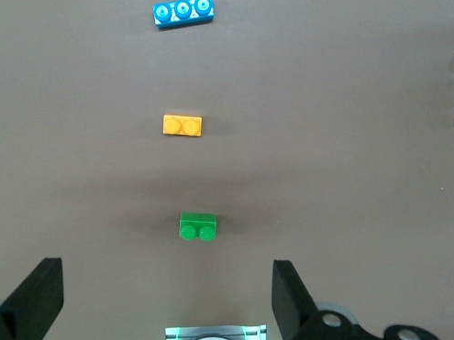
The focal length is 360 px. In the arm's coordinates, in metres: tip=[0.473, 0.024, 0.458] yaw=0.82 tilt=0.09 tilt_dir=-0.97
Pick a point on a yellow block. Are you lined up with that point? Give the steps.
Yellow block: pixel (175, 125)
Going straight down, the gripper lands at: (190, 125)
Error right in the image ≈ -0.025 m
Error up in the image ≈ 0.001 m
Image right, in the arm's axes = (cos(yaw), sin(yaw)) = (cos(0.82), sin(0.82)) = (0.682, 0.731)
Image up, in the arm's axes = (-sin(yaw), cos(yaw)) = (-0.731, 0.682)
Move = error right × image right + error up × image up = -0.025 × (0.682, 0.731) + 0.001 × (-0.731, 0.682) = (-0.018, -0.018) m
Goal = tip + move = (0.473, 0.024) + (-0.018, -0.018) = (0.455, 0.006) m
Distance to move = √((-0.018)² + (-0.018)²) = 0.025 m
Lined up (within 0.02 m)? 0.025 ≥ 0.02, so no
